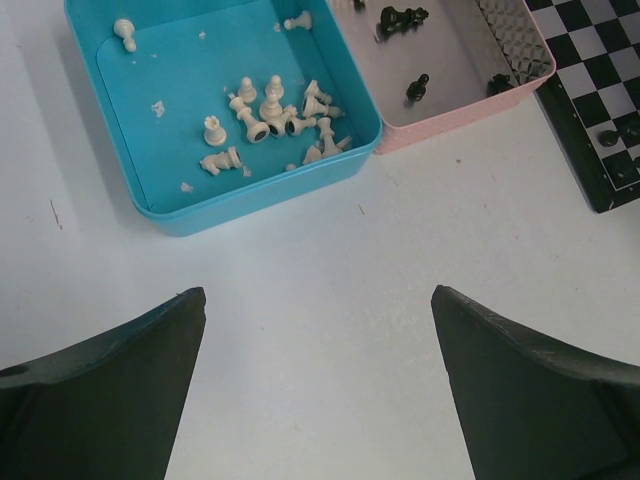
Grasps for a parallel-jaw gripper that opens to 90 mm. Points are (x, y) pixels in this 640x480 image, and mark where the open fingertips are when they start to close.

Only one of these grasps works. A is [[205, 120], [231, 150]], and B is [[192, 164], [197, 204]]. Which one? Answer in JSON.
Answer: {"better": "A", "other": "misses"}

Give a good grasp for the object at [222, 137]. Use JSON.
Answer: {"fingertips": [[197, 113], [235, 159]]}

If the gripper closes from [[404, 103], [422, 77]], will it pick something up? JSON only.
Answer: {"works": true}

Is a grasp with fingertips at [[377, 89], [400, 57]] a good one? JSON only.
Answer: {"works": false, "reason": "misses"}

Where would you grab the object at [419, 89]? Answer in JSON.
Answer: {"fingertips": [[395, 106], [432, 75]]}

